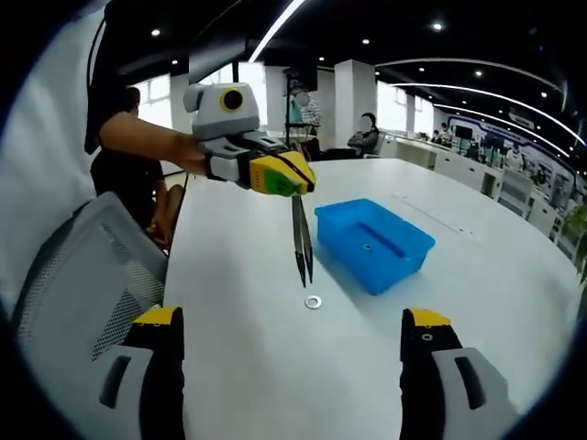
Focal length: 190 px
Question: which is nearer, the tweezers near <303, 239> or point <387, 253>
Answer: The tweezers near <303, 239>.

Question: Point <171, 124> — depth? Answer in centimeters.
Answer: 320.4cm.

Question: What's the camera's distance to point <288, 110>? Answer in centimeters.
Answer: 171.7cm.

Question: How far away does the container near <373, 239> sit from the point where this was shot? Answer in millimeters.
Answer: 320mm.

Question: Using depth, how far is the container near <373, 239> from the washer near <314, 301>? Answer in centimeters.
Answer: 16.7cm.

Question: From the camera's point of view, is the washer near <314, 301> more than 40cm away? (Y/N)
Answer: N.

